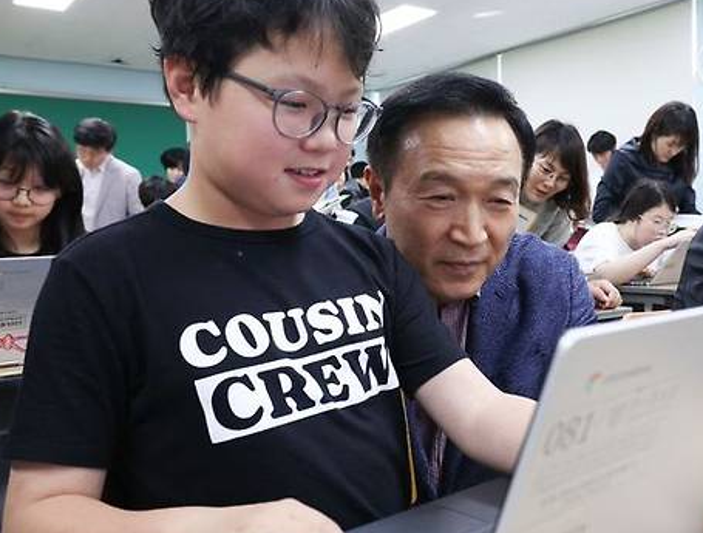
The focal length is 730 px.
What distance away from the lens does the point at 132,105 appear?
9.35m

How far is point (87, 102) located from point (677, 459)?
31.0 ft

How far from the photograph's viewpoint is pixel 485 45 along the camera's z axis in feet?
25.8

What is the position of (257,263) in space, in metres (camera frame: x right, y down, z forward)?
(-0.10, 0.00, 0.82)

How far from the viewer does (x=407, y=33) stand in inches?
289

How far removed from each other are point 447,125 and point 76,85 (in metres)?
8.66

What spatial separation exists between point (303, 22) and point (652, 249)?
8.17ft

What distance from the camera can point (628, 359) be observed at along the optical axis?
338 millimetres

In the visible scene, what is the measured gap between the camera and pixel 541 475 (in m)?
0.33

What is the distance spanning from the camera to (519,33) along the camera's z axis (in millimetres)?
7299

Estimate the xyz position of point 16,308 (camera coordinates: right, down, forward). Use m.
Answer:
(-0.69, 0.09, 1.57)

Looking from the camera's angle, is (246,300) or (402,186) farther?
(402,186)

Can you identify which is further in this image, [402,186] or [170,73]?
[402,186]

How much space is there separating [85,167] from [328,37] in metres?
4.09

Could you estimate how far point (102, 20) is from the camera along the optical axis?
687cm

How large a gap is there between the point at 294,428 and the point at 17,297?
102cm

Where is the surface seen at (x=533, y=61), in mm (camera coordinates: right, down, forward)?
(1938, -2180, 7736)

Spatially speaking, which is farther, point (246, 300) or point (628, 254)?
point (628, 254)

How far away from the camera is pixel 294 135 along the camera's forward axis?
748 millimetres

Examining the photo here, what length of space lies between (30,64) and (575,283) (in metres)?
8.62

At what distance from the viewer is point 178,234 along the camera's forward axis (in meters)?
0.80

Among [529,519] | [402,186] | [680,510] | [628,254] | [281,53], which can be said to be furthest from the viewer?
[628,254]

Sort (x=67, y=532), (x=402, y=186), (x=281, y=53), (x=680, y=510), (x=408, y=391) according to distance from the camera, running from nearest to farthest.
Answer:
(x=680, y=510) < (x=67, y=532) < (x=281, y=53) < (x=408, y=391) < (x=402, y=186)
